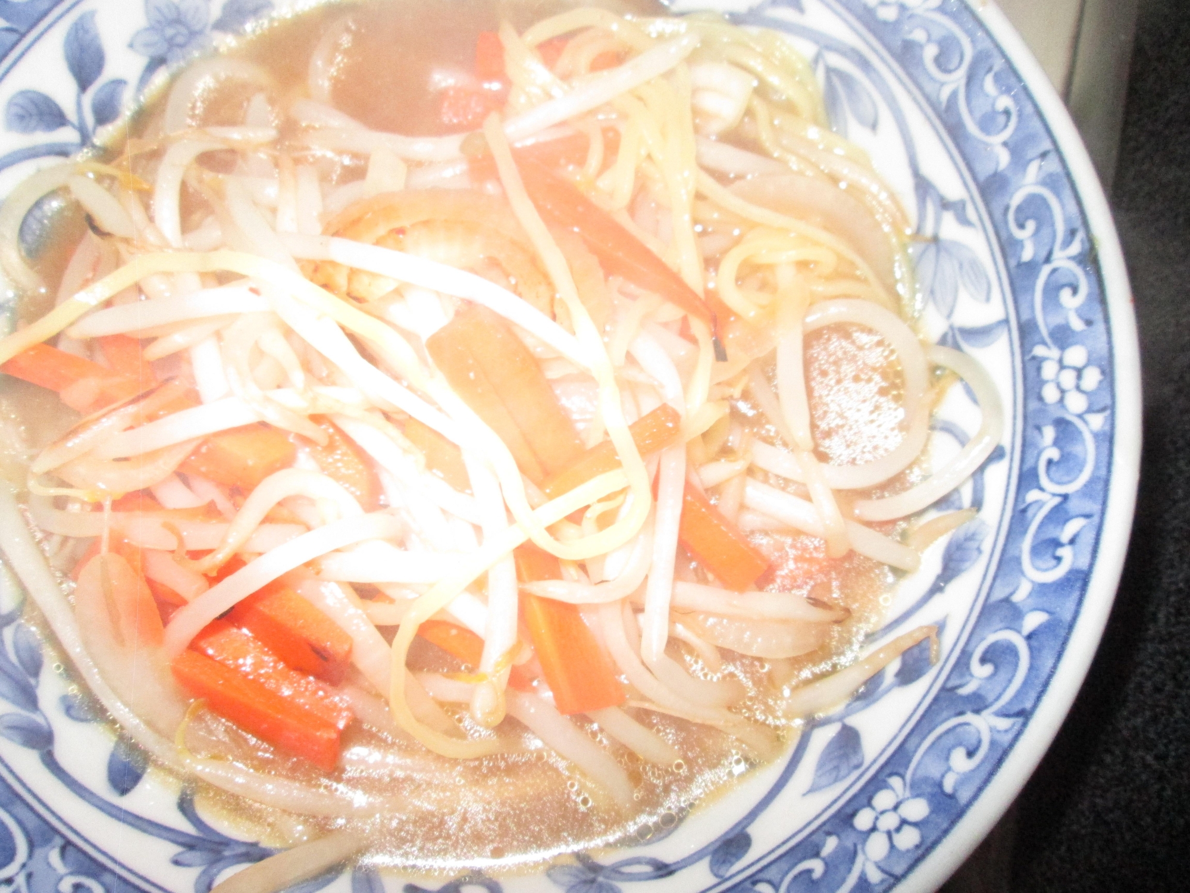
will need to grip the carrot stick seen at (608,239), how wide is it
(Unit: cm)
Approx. 0.7 centimetres.
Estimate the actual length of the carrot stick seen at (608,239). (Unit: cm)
Approx. 4.2 centimetres.
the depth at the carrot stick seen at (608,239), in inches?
Approx. 6.3 inches.
